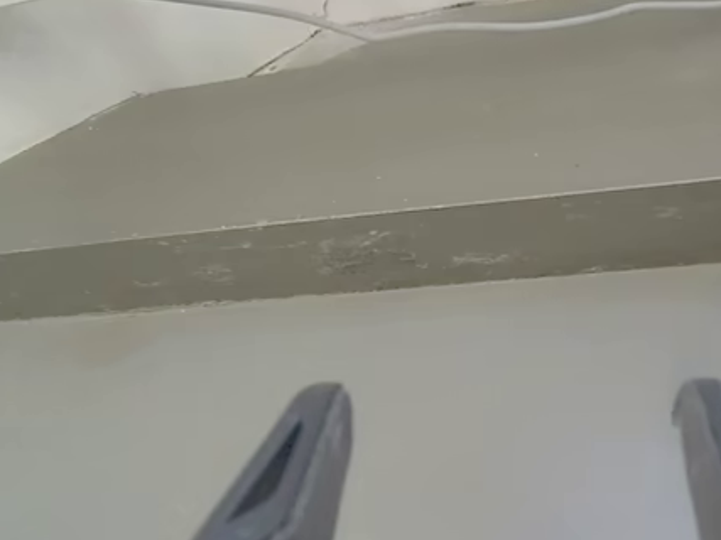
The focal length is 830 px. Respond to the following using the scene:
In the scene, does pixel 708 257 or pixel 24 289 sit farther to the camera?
pixel 24 289

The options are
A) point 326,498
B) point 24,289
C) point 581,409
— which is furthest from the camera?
point 24,289

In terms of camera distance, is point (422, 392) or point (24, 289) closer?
point (422, 392)

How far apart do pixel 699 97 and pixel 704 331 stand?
182mm

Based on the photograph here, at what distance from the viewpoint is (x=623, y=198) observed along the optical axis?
0.546 m

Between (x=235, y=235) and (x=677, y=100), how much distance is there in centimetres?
35.1

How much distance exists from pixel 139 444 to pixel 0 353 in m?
0.218

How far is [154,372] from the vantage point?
0.688 metres

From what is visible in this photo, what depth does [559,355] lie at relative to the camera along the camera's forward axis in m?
0.553

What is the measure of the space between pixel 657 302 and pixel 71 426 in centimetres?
45.8

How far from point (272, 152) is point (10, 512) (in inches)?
13.64

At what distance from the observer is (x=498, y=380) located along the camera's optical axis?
0.556 metres

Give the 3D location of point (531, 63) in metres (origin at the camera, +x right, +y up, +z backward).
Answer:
(0.146, 0.174, -0.703)

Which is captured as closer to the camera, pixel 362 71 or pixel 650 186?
pixel 650 186

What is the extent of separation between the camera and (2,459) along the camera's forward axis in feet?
2.217

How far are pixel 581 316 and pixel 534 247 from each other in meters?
0.062

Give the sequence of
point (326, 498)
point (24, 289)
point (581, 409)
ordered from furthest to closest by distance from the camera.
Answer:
point (24, 289)
point (581, 409)
point (326, 498)

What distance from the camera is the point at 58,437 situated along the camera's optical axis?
670 millimetres

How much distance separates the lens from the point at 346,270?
2.164 ft

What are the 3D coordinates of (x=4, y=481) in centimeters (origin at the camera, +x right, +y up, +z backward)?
(-26.7, -16.2, -65.7)

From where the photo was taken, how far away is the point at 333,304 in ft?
2.205

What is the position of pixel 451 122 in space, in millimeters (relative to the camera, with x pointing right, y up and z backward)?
(76, 118, -674)

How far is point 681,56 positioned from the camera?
0.636 meters
